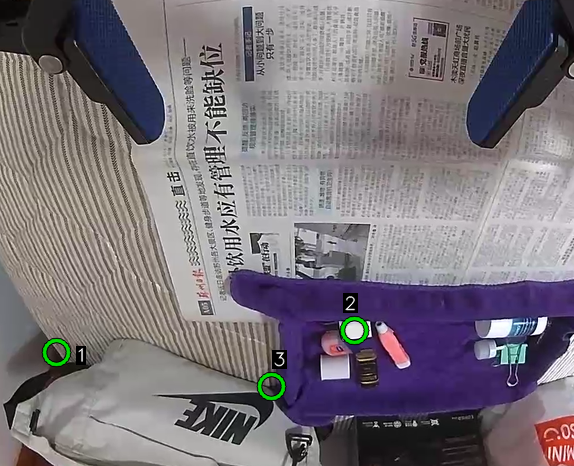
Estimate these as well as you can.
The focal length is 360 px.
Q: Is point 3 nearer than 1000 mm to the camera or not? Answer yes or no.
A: yes
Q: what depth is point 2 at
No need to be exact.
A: 316 mm
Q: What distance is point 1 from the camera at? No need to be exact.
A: 582 mm
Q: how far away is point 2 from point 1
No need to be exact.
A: 609 mm
